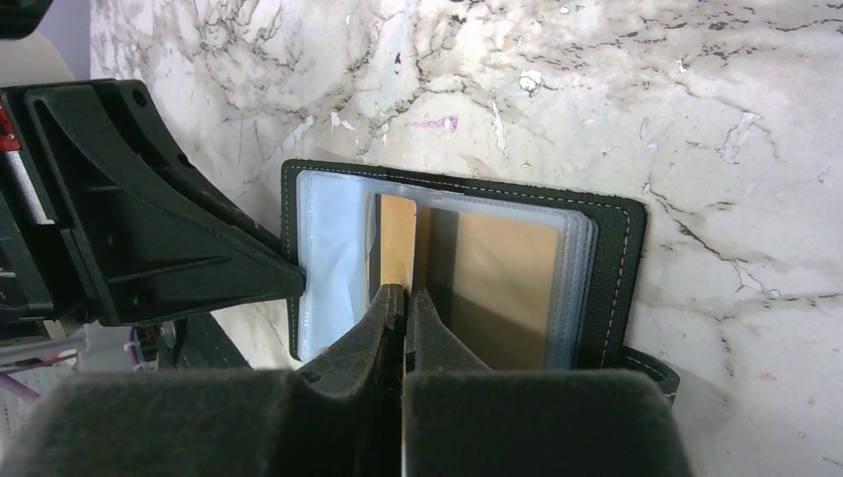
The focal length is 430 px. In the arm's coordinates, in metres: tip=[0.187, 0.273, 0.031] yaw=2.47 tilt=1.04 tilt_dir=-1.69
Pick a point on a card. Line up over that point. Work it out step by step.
Card: pixel (398, 247)
Going straight down, the gripper lands at: (447, 288)
Offset right in the image ≈ -0.007 m
Offset up in the image ≈ 0.016 m
Image right, in the arm's axes = (cos(yaw), sin(yaw)) = (cos(2.47), sin(2.47)) = (-0.783, 0.622)
Image up, in the arm's axes = (-sin(yaw), cos(yaw)) = (-0.622, -0.783)
Move = offset right × image right + offset up × image up = -0.007 × (-0.783, 0.622) + 0.016 × (-0.622, -0.783) = (-0.004, -0.017) m
New position = tip + move = (0.187, 0.273) + (-0.004, -0.017) = (0.183, 0.256) m
Distance to move = √((-0.004)² + (-0.017)²) = 0.017 m
Lined up before the move (within 0.02 m)? 0.017 < 0.02, so yes
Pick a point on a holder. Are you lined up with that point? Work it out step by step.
Holder: pixel (617, 268)
Going straight down, the gripper lands at: (447, 288)
Offset right in the image ≈ 0.064 m
Offset up in the image ≈ 0.013 m
Image right, in the arm's axes = (cos(yaw), sin(yaw)) = (cos(2.47), sin(2.47)) = (-0.783, 0.622)
Image up, in the arm's axes = (-sin(yaw), cos(yaw)) = (-0.622, -0.783)
Move = offset right × image right + offset up × image up = 0.064 × (-0.783, 0.622) + 0.013 × (-0.622, -0.783) = (-0.058, 0.030) m
New position = tip + move = (0.187, 0.273) + (-0.058, 0.030) = (0.129, 0.303) m
Distance to move = √((-0.058)² + 0.030²) = 0.065 m
Lined up (within 0.02 m)? 0.065 ≥ 0.02, so no
